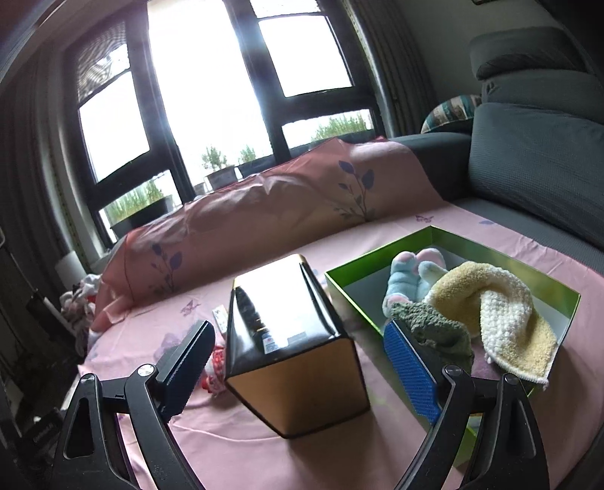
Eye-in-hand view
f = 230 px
Point (179, 129) is it farther from camera than point (445, 325)? Return a boolean.
true
I'm wondering how far point (351, 216) is from point (445, 325). In cm, please. Just the number.
49.7
Which is further off, point (351, 216) or point (182, 189)?
point (182, 189)
